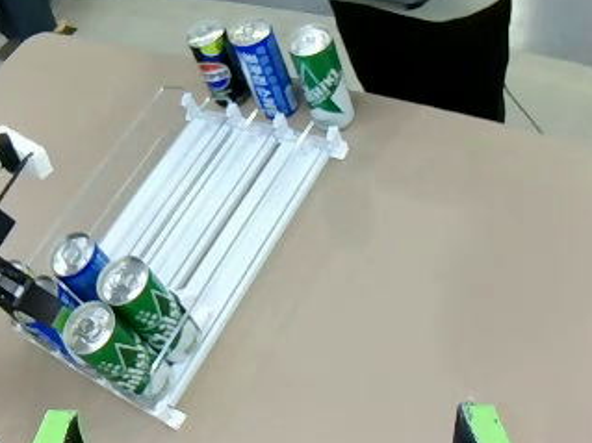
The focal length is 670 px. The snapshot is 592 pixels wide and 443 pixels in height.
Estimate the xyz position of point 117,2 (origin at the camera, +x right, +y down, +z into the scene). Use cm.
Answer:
(-80.9, -99.4, 288.0)

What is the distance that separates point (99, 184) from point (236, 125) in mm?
203

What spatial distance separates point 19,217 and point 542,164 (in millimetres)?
683

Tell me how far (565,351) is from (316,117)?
399mm

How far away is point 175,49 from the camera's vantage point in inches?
99.45

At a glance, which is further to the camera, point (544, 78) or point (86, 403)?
point (544, 78)

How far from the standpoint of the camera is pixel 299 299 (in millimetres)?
694

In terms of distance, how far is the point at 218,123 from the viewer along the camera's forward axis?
869 millimetres

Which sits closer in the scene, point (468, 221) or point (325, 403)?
point (325, 403)

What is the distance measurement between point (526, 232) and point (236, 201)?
0.331 metres

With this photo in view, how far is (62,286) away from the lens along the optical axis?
61.1cm

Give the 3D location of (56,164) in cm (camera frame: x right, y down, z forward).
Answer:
(-34.3, -8.2, 92.2)

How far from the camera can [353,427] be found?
1.978ft

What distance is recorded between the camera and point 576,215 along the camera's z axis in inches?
26.04

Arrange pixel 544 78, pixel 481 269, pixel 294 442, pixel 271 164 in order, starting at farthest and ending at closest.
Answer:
pixel 544 78 → pixel 271 164 → pixel 481 269 → pixel 294 442

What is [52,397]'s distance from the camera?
2.307ft

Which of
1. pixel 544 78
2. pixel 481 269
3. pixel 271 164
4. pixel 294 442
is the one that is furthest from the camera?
pixel 544 78

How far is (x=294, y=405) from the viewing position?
2.071 feet

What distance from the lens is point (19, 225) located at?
2.870 ft

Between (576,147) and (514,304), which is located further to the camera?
(576,147)

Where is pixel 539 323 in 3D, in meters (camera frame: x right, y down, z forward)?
(0.232, 0.098, 0.611)

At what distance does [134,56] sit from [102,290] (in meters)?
0.544

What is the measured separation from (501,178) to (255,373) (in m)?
0.335
